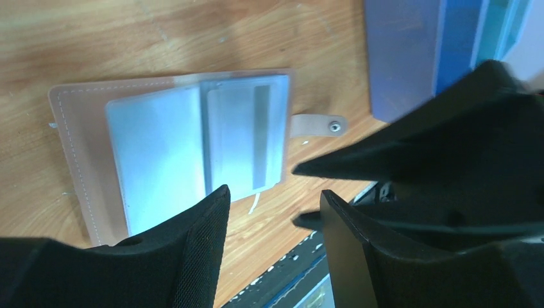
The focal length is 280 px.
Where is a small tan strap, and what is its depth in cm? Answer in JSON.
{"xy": [318, 126], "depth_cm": 26.6}
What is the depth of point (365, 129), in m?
0.339
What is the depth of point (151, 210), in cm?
19.1
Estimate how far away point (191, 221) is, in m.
0.094
